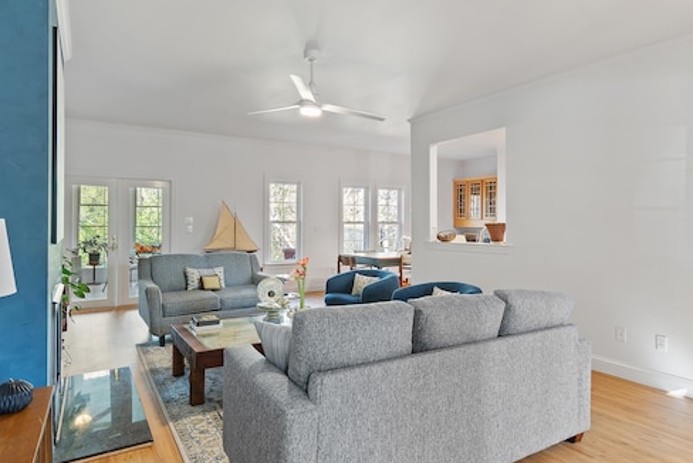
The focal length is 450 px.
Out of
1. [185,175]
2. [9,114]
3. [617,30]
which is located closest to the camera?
[9,114]

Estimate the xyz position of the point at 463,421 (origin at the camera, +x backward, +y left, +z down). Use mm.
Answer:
(-1993, -521, 843)

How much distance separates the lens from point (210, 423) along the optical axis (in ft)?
9.10

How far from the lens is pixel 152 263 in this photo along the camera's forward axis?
200 inches

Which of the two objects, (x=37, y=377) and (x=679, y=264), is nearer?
(x=37, y=377)

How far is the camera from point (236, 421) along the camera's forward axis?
2.02 meters

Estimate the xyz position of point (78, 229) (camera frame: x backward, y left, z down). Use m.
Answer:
(-6.36, 3.74, -0.03)

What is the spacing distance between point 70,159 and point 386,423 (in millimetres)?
6075

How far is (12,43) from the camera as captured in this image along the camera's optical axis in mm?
2111

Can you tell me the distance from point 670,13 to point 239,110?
4367mm

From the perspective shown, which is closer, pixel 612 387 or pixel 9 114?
pixel 9 114

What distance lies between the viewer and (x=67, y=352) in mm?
4095

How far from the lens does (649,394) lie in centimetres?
337

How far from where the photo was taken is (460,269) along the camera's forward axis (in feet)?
17.3

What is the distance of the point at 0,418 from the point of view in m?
1.33

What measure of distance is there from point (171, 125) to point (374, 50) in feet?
12.9

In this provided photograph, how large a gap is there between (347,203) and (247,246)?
221 cm

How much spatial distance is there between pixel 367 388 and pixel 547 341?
112cm

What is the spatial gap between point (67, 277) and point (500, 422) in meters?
3.31

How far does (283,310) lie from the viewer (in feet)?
13.5

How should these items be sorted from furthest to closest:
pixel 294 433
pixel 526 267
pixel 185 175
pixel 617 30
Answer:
pixel 185 175
pixel 526 267
pixel 617 30
pixel 294 433

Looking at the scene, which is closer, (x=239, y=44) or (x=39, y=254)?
(x=39, y=254)

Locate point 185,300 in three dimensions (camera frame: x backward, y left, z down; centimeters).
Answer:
(-464, 165, 71)
